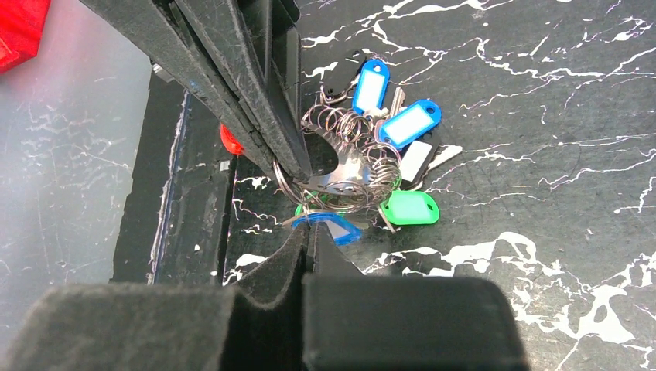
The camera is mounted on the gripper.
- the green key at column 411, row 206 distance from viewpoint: 205 mm.
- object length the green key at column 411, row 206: 35 mm.
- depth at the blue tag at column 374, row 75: 244 mm.
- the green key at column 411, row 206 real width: 21 mm.
